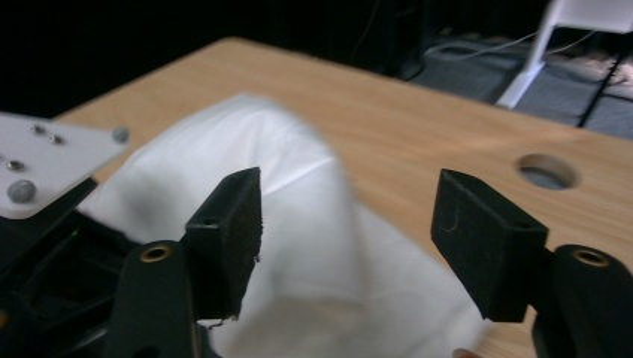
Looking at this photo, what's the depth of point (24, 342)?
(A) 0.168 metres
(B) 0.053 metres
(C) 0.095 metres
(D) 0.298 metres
(C)
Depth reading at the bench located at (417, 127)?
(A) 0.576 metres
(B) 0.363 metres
(B)
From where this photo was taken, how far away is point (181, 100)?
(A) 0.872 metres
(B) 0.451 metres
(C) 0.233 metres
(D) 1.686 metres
(B)
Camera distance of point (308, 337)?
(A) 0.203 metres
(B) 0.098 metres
(A)
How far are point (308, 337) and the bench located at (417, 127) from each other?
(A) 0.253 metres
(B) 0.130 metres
(A)
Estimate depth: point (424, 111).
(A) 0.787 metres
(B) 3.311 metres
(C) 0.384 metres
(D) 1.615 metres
(C)
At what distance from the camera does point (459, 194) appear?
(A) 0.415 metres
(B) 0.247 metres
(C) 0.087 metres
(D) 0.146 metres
(C)
